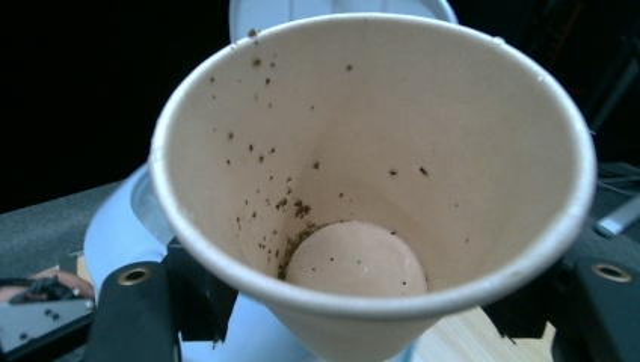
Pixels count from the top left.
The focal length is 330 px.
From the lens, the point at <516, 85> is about 74 mm away.
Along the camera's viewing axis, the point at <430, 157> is 106 mm out.
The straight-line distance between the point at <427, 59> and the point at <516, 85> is 24 mm.
